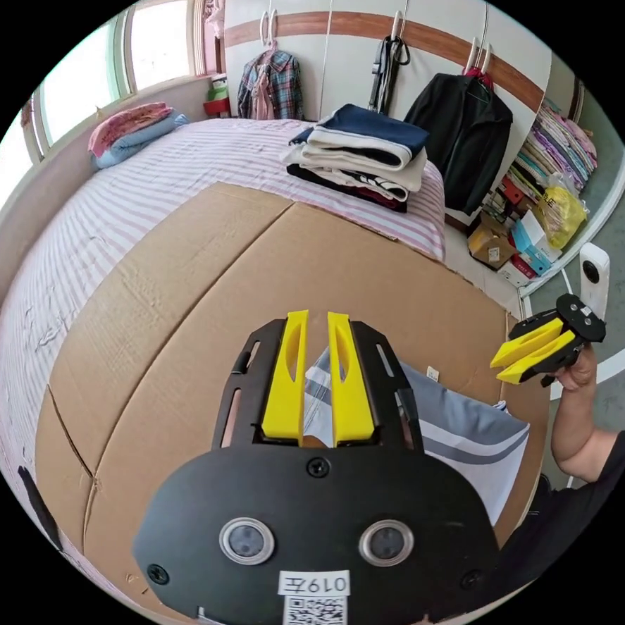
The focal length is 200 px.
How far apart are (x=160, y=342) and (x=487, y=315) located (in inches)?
19.62

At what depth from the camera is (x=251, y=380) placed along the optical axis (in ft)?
0.256

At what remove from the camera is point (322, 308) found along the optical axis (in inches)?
9.80

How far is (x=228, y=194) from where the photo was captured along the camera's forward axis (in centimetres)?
36.1

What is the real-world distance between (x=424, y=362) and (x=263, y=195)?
411mm

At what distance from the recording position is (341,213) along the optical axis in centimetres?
35.8

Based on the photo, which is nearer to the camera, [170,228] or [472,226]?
[170,228]

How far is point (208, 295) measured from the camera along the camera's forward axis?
249mm

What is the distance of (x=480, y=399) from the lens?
0.653ft

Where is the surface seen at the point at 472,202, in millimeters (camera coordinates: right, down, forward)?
(999, -688, 883)

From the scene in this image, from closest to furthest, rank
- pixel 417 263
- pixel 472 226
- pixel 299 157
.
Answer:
pixel 417 263
pixel 299 157
pixel 472 226

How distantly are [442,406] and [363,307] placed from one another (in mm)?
163

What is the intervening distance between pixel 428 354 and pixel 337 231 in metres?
0.234

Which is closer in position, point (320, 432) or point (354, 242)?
point (320, 432)

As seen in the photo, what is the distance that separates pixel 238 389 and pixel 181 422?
6.98 inches

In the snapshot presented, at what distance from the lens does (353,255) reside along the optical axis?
292 millimetres

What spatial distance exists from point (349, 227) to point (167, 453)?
1.376 feet

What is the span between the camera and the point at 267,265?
0.905 feet

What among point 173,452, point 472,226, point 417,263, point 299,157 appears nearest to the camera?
point 173,452

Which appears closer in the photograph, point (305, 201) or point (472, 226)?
point (305, 201)

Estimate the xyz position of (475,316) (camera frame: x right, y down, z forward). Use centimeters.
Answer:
(26.3, 0.5, 25.7)

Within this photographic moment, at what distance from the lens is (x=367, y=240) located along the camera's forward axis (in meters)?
0.309

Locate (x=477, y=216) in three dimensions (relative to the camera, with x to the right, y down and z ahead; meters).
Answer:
(1.245, -0.726, 1.083)
